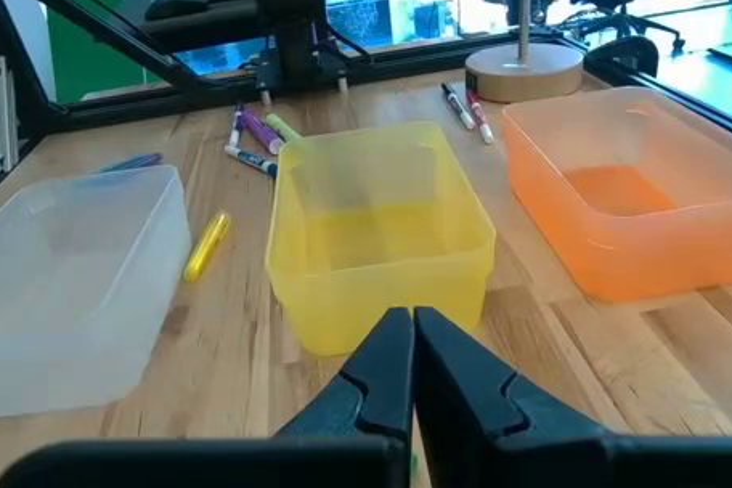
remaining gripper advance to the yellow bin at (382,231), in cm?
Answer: ~29.4 centimetres
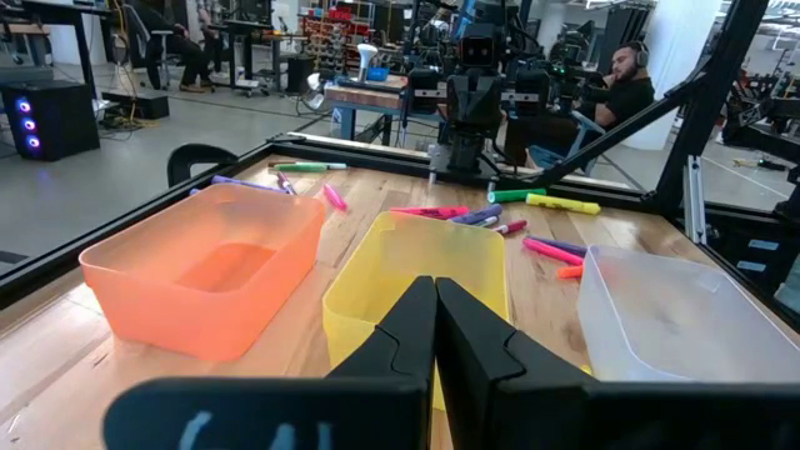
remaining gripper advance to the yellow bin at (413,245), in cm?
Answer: ~30.0 centimetres
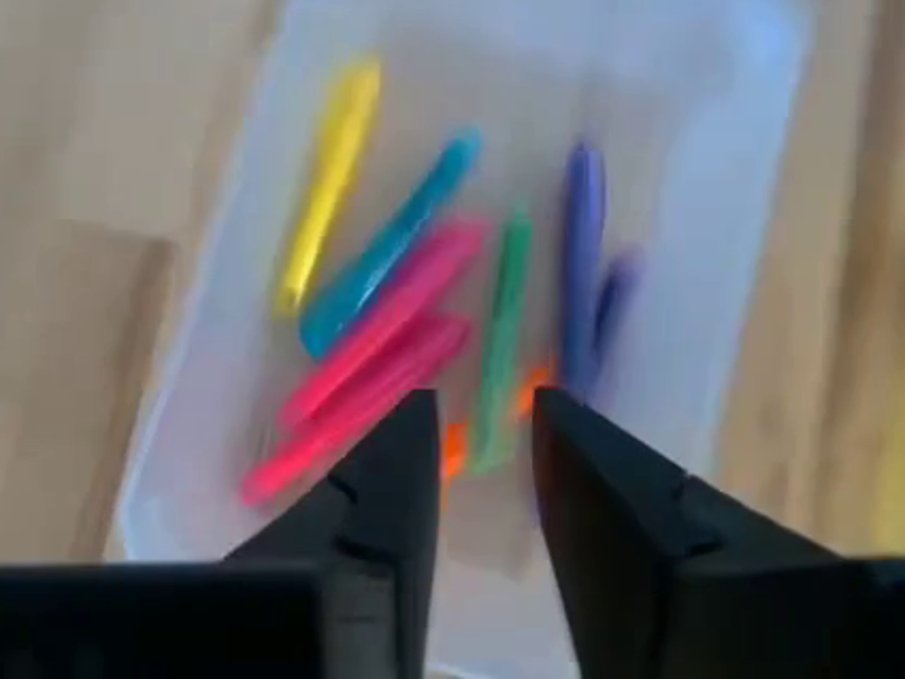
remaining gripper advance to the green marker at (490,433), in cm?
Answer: ~8.6 centimetres
